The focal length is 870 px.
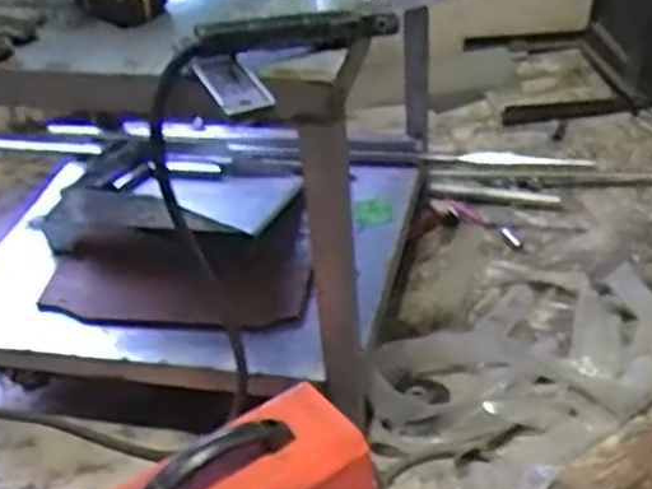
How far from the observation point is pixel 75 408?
4.176ft

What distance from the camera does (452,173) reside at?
1604 millimetres

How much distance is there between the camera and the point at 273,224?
1245 millimetres

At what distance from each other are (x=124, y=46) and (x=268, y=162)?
1.720ft

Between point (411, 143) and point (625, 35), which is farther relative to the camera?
point (625, 35)

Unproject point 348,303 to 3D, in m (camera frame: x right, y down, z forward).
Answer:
(0.026, 0.071, 1.023)

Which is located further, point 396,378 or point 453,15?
point 453,15

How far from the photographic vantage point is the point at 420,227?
1.516 m

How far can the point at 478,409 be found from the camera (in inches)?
45.21

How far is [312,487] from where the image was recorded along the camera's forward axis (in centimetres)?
88.0

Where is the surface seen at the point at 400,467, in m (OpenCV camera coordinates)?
(0.097, 0.291, 1.105)

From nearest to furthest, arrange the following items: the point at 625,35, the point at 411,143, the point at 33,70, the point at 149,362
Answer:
the point at 33,70, the point at 149,362, the point at 411,143, the point at 625,35

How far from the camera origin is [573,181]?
5.141 ft

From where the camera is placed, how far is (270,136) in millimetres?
1542

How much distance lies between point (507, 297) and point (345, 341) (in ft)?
1.360

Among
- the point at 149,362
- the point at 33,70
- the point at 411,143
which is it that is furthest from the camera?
the point at 411,143

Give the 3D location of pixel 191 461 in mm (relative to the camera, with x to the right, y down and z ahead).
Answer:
(-135, 218, 852)

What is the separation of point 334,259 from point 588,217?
69.8 cm

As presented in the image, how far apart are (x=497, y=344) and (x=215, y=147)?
1.984ft

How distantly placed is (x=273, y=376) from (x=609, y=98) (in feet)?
3.517

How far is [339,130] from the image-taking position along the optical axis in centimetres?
87.8

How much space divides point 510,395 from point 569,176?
552 millimetres

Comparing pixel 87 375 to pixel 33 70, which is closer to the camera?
pixel 33 70
